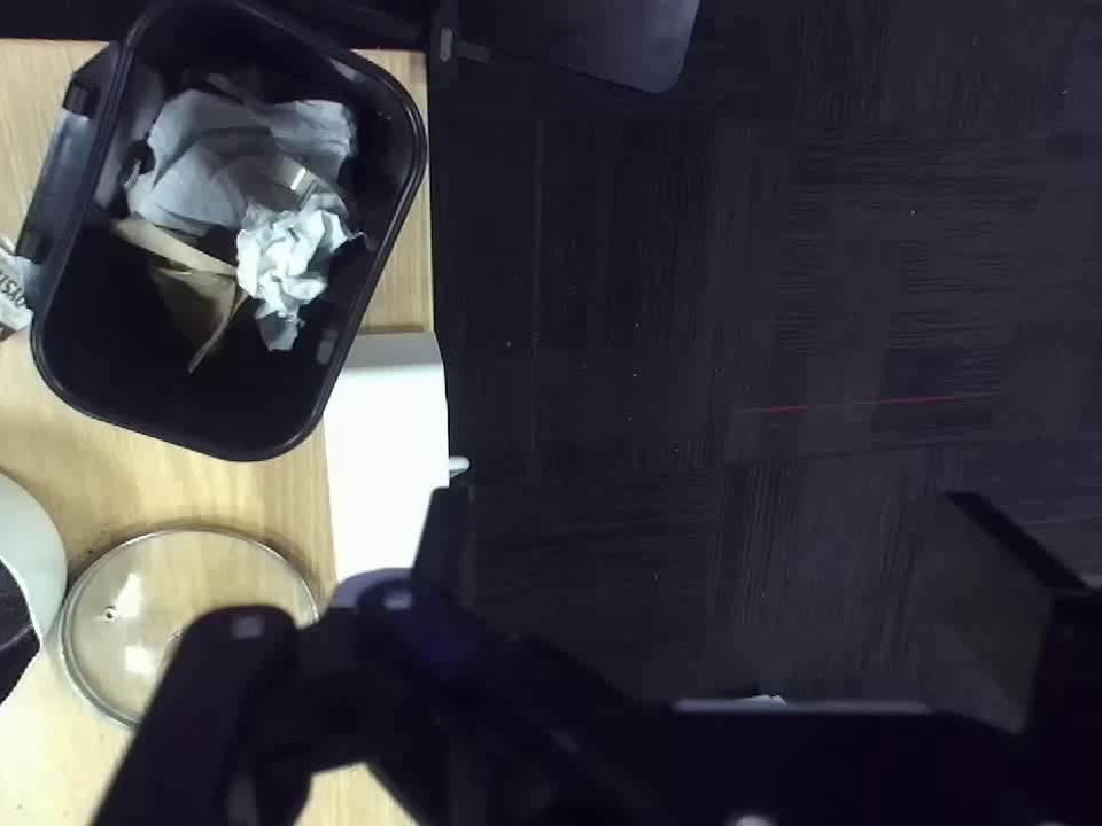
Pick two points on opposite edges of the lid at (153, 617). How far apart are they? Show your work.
Actual span ≈ 15.8 cm
Edges: (67, 668), (272, 549)
Apparent span = √((272 - 67)² + (668 - 549)²) = 237 px
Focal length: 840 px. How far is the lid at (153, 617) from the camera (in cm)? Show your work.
Depth = focal length × actual span / apparent span = 840 × 15.8 / 237 = 56.0 cm
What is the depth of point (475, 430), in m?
1.358
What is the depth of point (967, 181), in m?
1.416
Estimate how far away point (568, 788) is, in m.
0.080
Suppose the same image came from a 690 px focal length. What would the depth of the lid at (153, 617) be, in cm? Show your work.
Depth = focal length × actual span / apparent span = 690 × 15.8 / 237 = 46.0 cm
